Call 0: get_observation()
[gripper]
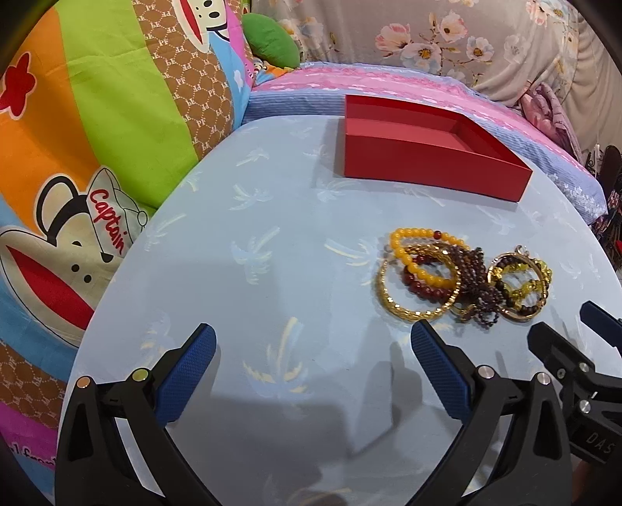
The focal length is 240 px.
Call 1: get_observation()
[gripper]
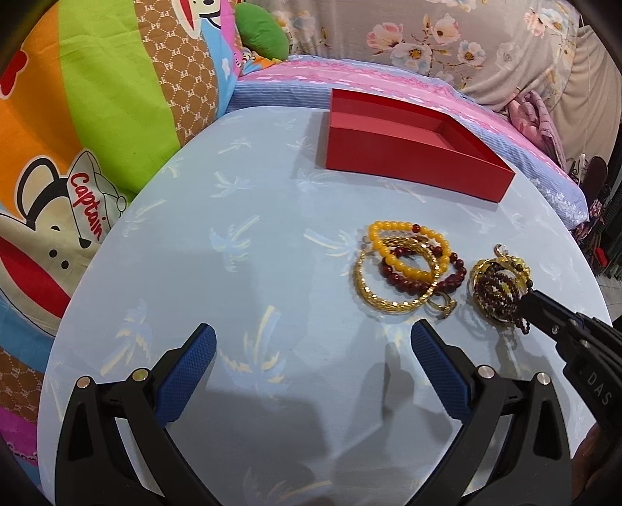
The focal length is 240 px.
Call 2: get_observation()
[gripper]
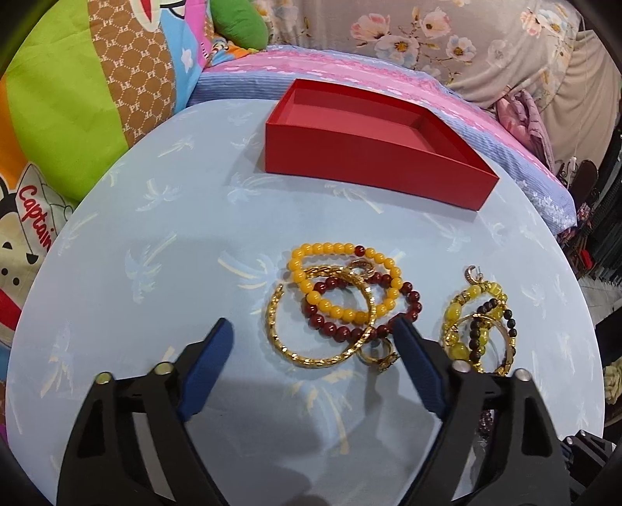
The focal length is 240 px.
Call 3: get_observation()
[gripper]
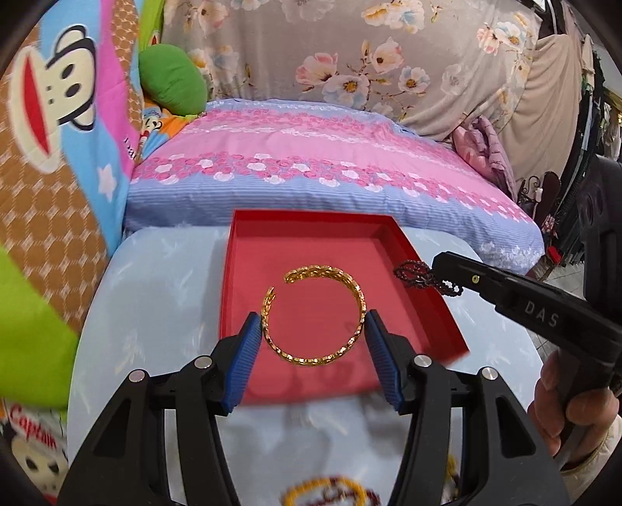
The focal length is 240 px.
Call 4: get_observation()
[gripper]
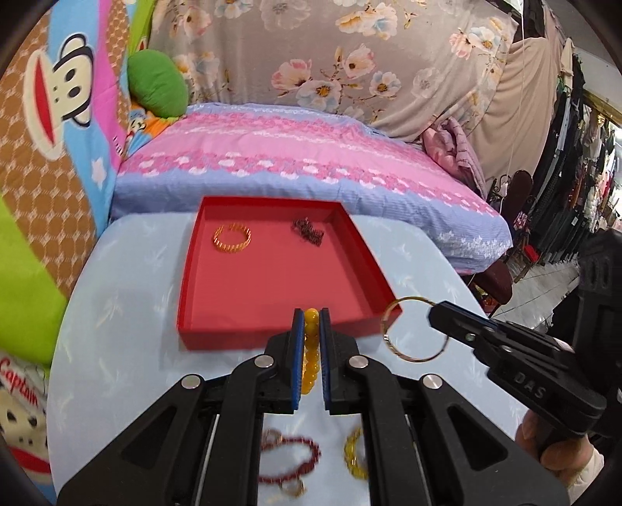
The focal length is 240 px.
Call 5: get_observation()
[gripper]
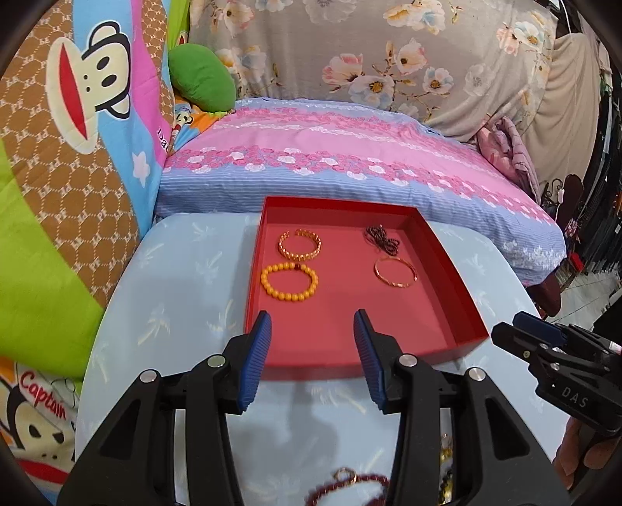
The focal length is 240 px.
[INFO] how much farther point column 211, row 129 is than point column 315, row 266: 0.277 m.
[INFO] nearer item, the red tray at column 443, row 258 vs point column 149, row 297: Point column 149, row 297.
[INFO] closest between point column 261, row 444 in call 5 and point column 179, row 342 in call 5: Point column 261, row 444 in call 5.
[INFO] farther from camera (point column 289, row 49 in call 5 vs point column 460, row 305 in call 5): Point column 289, row 49 in call 5.
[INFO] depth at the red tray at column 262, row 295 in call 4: 0.295 m.
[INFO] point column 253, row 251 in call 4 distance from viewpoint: 0.352 m.
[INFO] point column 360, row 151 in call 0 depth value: 0.218 m.
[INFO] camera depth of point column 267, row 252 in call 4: 0.358 m.
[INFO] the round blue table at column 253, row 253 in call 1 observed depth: 0.164 m.
